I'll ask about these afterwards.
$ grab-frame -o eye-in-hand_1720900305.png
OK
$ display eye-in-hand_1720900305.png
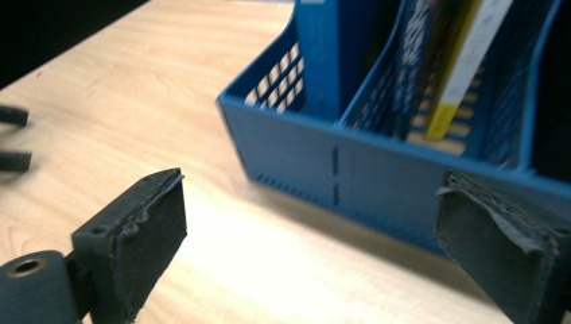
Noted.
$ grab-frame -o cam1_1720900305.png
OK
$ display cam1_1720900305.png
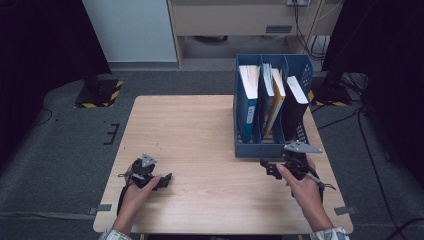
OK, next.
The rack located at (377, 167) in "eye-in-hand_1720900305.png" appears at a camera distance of 16 cm.
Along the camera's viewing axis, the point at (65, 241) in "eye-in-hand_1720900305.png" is 25 cm out.
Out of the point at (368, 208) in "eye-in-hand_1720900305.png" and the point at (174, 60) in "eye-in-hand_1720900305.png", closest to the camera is the point at (368, 208) in "eye-in-hand_1720900305.png".
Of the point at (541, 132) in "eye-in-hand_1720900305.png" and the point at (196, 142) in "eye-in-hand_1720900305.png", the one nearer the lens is the point at (541, 132) in "eye-in-hand_1720900305.png".
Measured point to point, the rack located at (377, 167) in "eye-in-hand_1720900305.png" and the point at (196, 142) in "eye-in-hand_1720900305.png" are 20 cm apart.
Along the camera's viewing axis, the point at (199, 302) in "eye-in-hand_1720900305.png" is 20 cm out.
